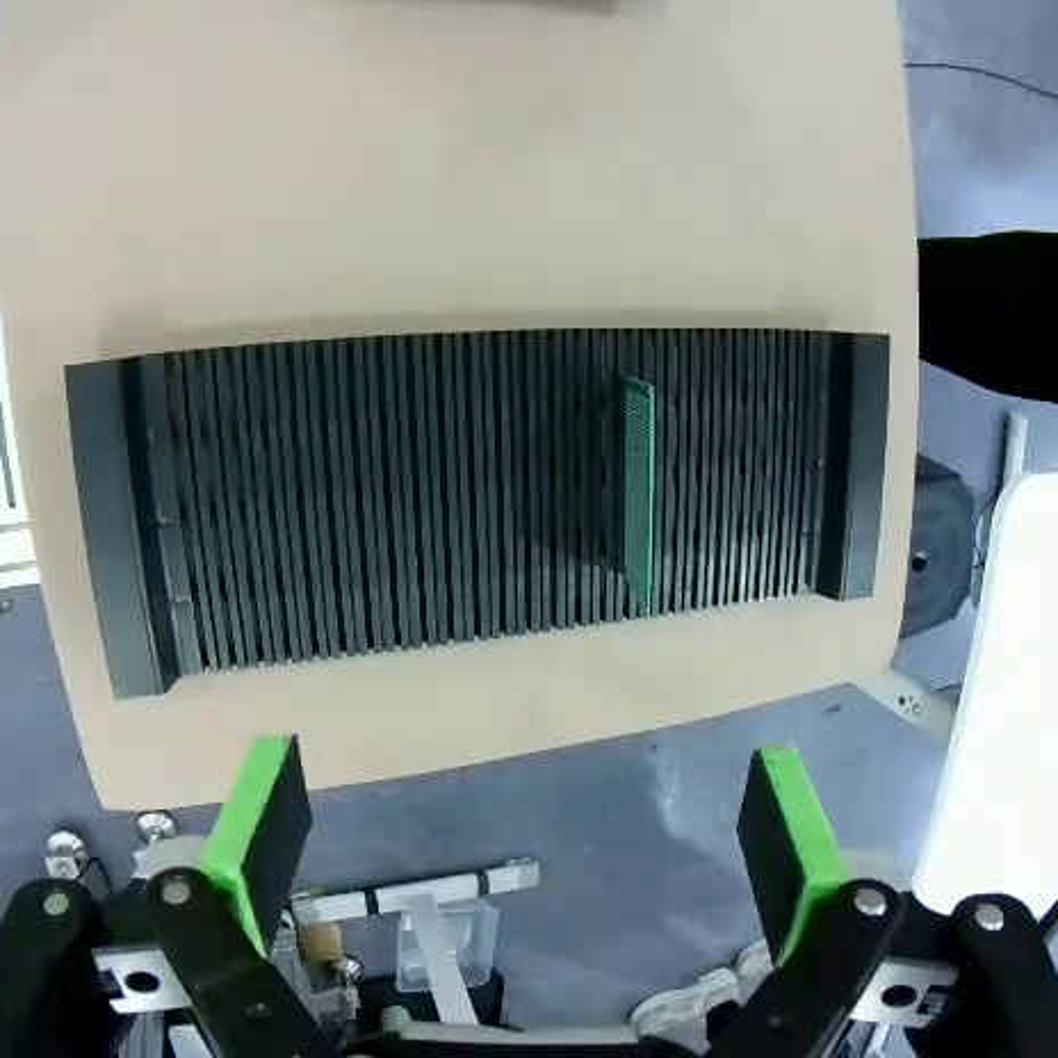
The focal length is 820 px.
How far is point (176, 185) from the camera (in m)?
0.386
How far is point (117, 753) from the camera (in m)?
0.455
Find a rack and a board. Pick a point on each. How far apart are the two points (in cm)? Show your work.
Rack: at (395, 498), depth ≈ 44.1 cm
Board: at (639, 489), depth ≈ 44.1 cm
Difference across the image ≈ 13.3 cm
Depth difference = 44.1 - 44.1 = 0.0 cm
Total distance = √(difference across the image² + depth difference²) = √(13.3² + 0.0²) = 13.3 cm
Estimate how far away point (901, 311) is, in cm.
52.7
